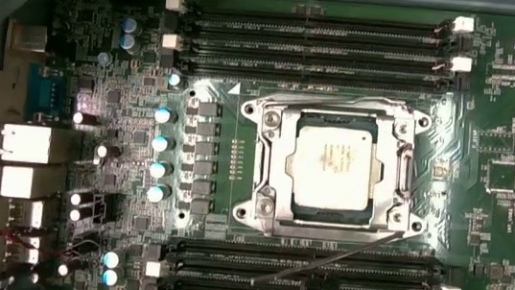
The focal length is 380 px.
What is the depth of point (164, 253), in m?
0.188
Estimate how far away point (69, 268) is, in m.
0.194
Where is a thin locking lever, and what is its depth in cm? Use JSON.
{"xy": [331, 258], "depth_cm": 19.9}
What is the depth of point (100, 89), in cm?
20.7
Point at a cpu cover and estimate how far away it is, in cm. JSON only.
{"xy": [405, 155], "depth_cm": 20.0}
